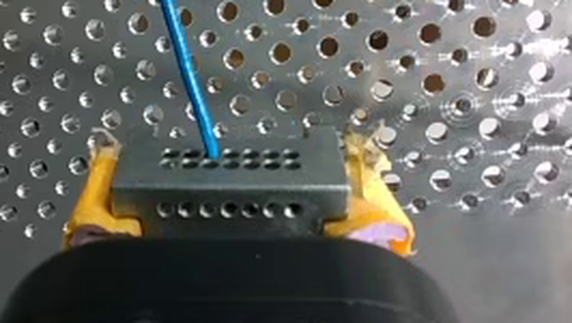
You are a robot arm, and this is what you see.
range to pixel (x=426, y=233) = 28 centimeters
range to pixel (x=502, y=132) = 27 centimeters
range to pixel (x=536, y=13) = 25 centimeters
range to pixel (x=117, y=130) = 29 centimeters
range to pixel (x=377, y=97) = 27 centimeters
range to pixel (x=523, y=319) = 29 centimeters
